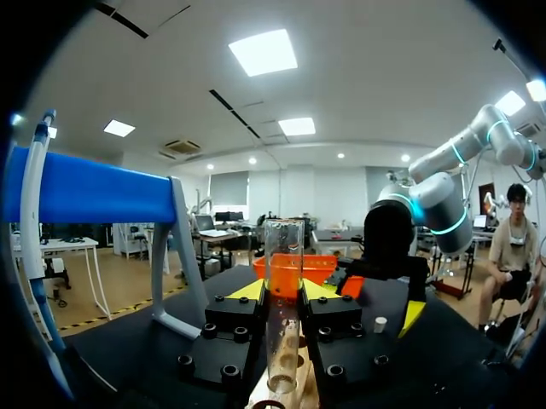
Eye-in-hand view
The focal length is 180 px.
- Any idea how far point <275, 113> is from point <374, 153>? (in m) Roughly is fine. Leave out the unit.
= 2.72
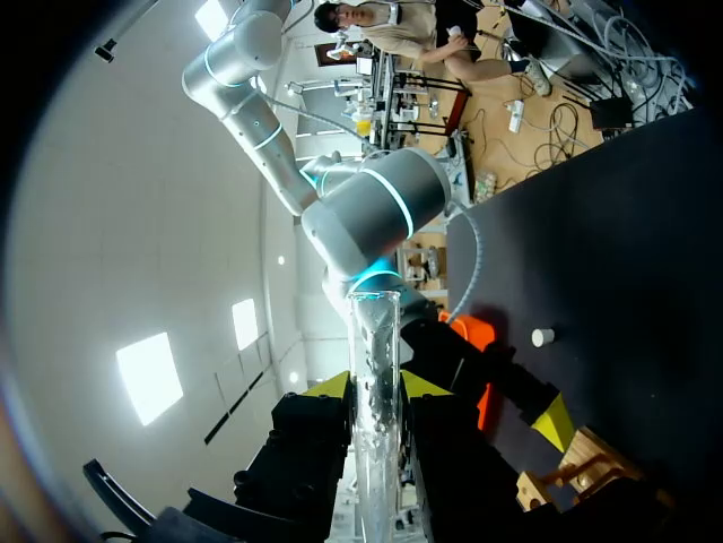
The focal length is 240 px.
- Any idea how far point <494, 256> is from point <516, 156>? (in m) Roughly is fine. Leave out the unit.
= 1.28
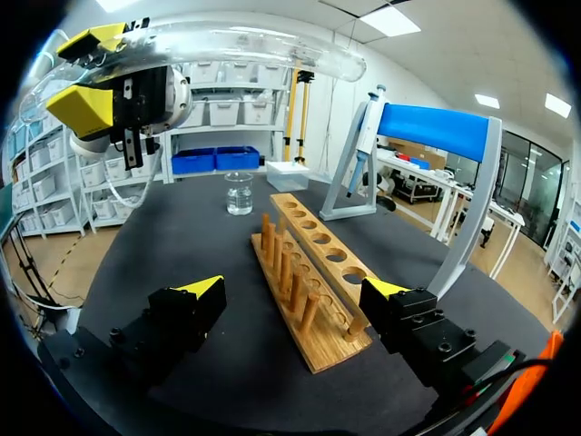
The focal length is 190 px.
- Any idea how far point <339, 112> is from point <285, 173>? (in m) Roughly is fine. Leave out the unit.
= 2.47
